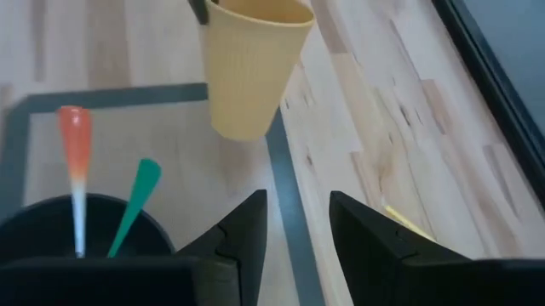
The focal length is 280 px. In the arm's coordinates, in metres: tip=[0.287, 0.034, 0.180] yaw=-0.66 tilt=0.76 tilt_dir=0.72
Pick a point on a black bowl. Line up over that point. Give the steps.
Black bowl: at (37, 232)
Where the gripper would land: (251, 240)
Gap right in the image ≈ -0.175 m
Gap up in the image ≈ -0.001 m
Image right, in the arm's axes = (cos(yaw), sin(yaw)) = (cos(-0.66), sin(-0.66)) = (0.790, -0.613)
Image up, in the arm's axes = (-sin(yaw), cos(yaw)) = (0.613, 0.790)
Move = gap right * image right + gap up * image up = -0.175 * (0.790, -0.613) + (-0.001) * (0.613, 0.790) = (-0.139, 0.106) m
Target = tip + move = (0.287, 0.034) + (-0.139, 0.106) = (0.148, 0.140) m
Distance to move = sqrt((-0.139)^2 + 0.106^2) = 0.175 m
Lined up to begin with (within 0.02 m)? 0.175 >= 0.02, so no
